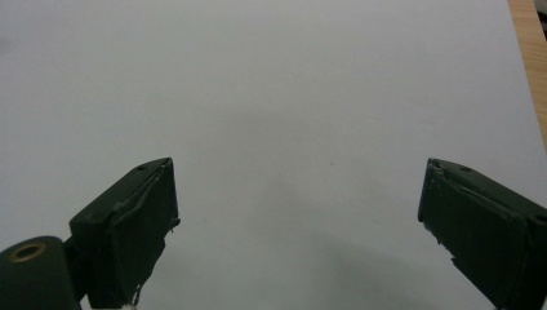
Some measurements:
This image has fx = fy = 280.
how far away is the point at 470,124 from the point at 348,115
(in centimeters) My estimate is 7.6 cm.
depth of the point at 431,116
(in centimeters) 17.9 cm from the camera.
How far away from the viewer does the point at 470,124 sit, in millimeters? 176 mm or so.
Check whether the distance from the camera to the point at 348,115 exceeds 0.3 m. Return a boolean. False
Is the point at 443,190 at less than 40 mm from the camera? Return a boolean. False
